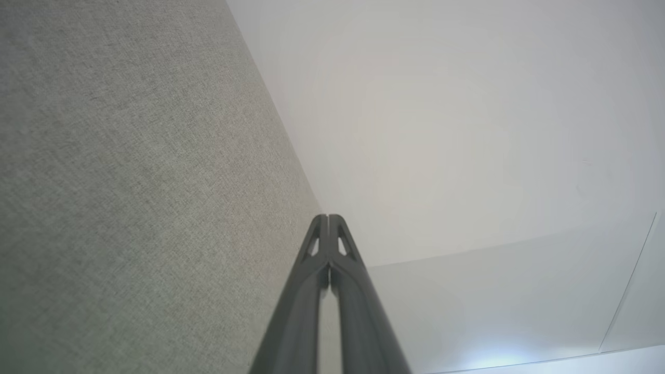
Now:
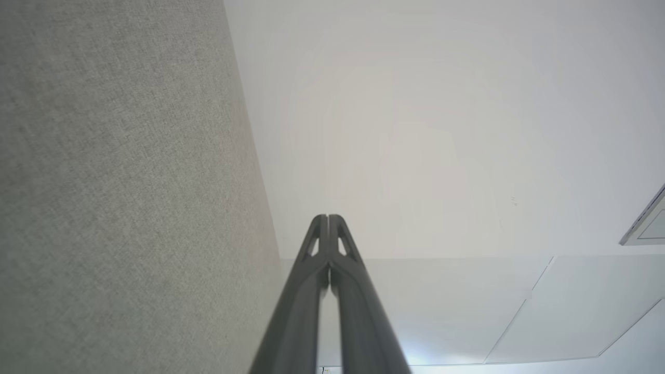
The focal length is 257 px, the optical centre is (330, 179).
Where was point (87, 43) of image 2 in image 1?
[172, 130]
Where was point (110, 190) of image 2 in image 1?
[207, 232]
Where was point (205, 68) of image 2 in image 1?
[252, 119]
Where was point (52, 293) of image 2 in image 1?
[182, 315]
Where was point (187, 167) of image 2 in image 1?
[255, 203]
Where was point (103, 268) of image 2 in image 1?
[212, 292]
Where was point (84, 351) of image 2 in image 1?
[210, 359]
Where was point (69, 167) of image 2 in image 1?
[178, 221]
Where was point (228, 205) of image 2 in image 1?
[292, 229]
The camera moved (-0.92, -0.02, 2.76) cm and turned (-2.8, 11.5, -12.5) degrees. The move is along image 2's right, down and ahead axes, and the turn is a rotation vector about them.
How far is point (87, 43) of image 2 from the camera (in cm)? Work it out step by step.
Same point in image 1: (172, 130)
Lens distortion: too large to triangulate
Depth: about 13.0 cm
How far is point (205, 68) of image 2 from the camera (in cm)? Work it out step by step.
Same point in image 1: (252, 119)
Lens distortion: small
Corrected for the turn = (252, 119) rotated by (2.8, -11.5, 12.5) degrees = (208, 77)
Shift in y = 77 - 68 = 9 px, too small to triangulate
Depth: about 25.3 cm
